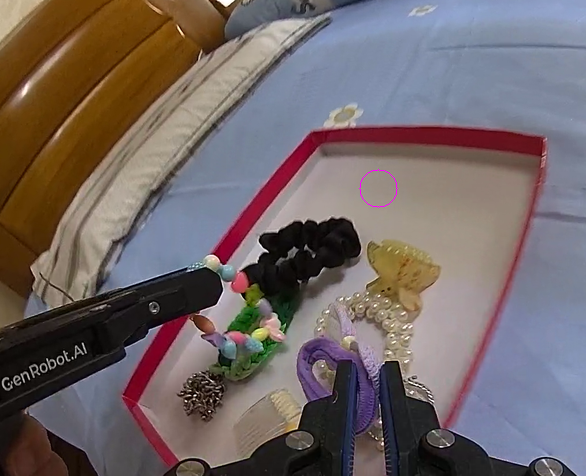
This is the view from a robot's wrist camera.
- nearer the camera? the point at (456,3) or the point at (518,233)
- The point at (518,233) is the nearer one.
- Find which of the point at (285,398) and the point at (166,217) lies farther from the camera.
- the point at (166,217)
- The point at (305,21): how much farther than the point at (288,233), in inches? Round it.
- Looks like 17 inches.
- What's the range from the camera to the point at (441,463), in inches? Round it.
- Roughly 2 inches.
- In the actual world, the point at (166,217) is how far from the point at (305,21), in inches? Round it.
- Roughly 20 inches.
